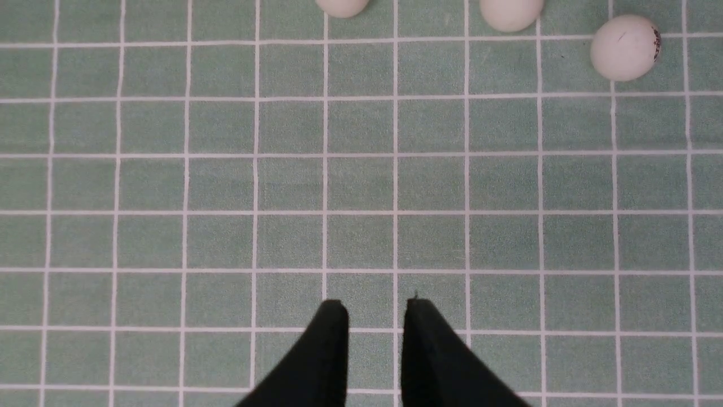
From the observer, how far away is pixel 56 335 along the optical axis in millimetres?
346

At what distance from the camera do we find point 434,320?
0.102 m

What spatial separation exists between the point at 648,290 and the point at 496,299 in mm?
97

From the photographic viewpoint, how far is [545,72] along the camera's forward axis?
13.52 inches

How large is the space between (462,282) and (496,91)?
0.427 ft

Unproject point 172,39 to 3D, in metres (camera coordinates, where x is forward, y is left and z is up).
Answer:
(0.356, 0.133, 0.119)

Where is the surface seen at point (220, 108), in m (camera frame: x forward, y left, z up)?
(0.351, 0.098, 0.070)

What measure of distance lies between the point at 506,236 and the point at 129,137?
0.266 meters

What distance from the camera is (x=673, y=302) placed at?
331mm

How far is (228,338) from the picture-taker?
0.341 meters

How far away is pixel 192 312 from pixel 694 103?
36.1 centimetres

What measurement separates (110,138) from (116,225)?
0.200 ft

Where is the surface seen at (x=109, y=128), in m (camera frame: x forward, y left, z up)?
(0.354, 0.175, 0.056)

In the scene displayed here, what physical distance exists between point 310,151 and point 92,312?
0.183 m

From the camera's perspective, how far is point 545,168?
0.339m

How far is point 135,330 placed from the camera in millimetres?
344

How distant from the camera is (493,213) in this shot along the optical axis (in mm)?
339

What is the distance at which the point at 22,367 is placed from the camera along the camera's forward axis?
34.6cm
